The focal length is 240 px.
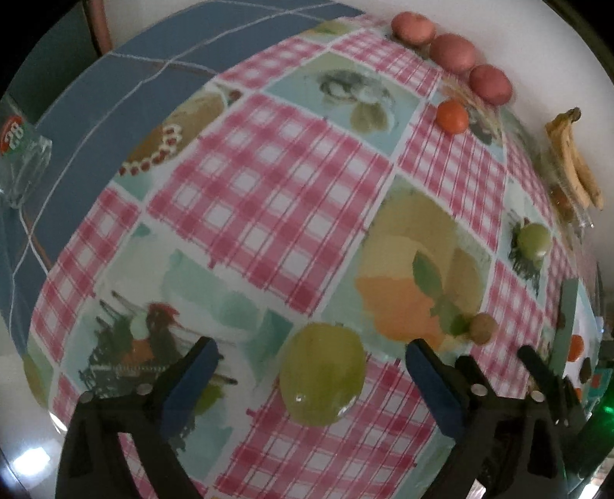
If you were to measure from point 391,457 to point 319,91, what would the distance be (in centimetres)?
28.5

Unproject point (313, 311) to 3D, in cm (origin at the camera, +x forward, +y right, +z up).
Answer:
(12.6, 0.4, -3.3)

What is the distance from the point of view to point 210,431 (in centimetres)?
9.5

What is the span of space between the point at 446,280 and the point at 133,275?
0.670 ft

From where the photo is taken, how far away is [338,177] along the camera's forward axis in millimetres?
150

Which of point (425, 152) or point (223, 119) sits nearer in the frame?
point (223, 119)

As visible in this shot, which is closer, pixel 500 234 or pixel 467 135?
pixel 500 234

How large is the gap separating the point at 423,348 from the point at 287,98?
0.630 ft

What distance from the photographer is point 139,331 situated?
0.344 ft

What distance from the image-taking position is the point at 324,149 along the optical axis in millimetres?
154

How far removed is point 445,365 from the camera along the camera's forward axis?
7.4 centimetres

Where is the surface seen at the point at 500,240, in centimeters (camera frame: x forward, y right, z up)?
(16.9, 18.2, 1.4)

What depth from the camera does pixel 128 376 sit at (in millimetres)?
95

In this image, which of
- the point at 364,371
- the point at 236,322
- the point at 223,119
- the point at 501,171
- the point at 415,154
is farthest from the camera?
the point at 501,171

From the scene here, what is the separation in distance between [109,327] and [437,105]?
13.61 inches

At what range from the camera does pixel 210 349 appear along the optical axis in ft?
0.308

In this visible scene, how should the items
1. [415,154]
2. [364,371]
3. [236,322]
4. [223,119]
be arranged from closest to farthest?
[364,371]
[236,322]
[223,119]
[415,154]

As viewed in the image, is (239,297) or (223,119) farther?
(223,119)

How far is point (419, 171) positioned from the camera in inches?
6.51

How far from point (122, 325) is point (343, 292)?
0.134 metres

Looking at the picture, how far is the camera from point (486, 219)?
17.0 centimetres

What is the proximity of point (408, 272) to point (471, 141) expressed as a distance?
0.602 feet

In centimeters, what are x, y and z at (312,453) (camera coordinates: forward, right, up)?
(10.1, 0.3, -11.8)
